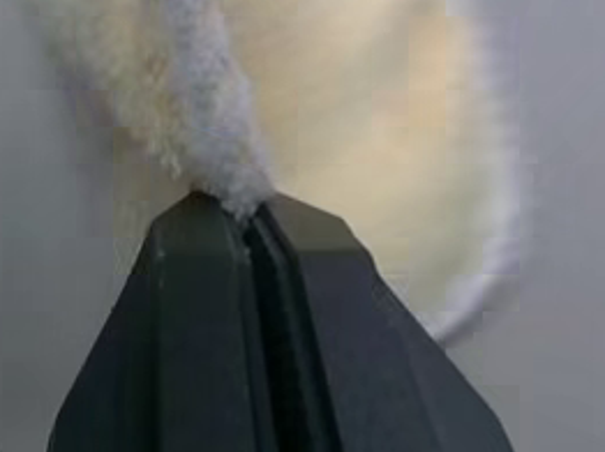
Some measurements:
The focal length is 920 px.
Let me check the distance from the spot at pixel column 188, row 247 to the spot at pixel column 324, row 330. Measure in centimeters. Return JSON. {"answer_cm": 1.5}
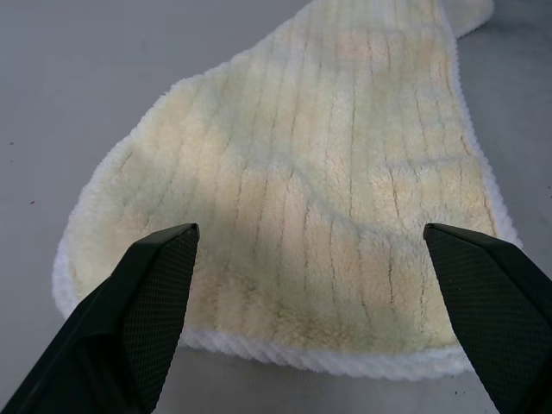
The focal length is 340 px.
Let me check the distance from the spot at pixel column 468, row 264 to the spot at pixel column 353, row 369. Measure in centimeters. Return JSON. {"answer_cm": 6.7}
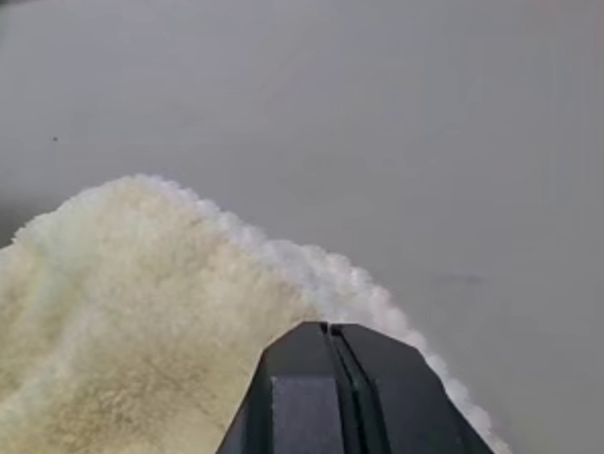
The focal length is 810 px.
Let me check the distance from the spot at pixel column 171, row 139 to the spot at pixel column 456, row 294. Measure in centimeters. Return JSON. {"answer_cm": 12.4}
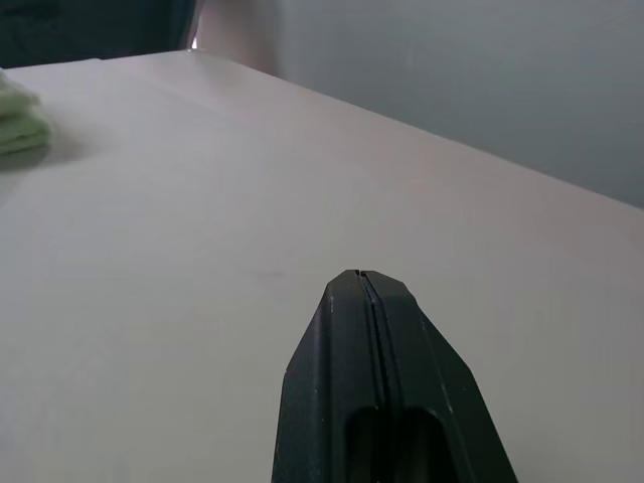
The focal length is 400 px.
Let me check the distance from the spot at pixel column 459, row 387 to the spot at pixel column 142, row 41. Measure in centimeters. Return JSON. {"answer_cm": 98.6}
